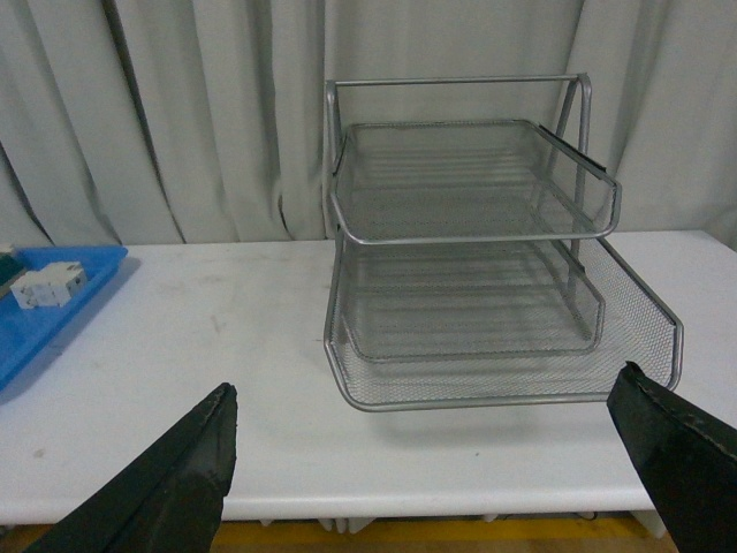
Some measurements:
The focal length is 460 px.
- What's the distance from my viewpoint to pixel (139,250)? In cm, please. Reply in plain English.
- Pixel (139,250) lies at roughly 72.2 centimetres from the camera.
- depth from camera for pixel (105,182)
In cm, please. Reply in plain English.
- Pixel (105,182) appears at a camera distance of 66.7 centimetres.
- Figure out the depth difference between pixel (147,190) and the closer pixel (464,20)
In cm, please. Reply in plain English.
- From the viewpoint, pixel (147,190) is farther than pixel (464,20) by approximately 10.2 centimetres.
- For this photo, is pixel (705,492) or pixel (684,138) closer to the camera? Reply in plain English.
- Of pixel (705,492) and pixel (684,138), the lower depth value goes to pixel (705,492).
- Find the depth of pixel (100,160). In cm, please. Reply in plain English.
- In this image, the depth of pixel (100,160) is roughly 64.7 centimetres.
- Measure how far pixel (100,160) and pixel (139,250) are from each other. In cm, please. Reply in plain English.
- The distance of pixel (100,160) from pixel (139,250) is about 14.5 centimetres.
